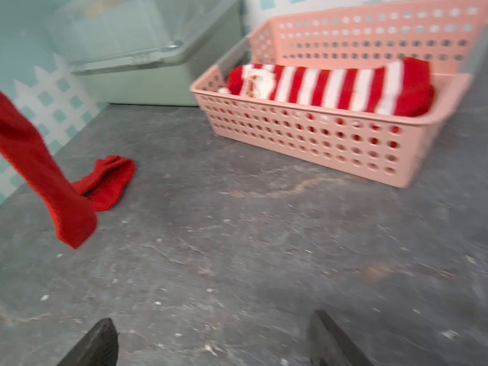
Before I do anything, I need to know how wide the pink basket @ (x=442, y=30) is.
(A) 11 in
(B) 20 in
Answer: A
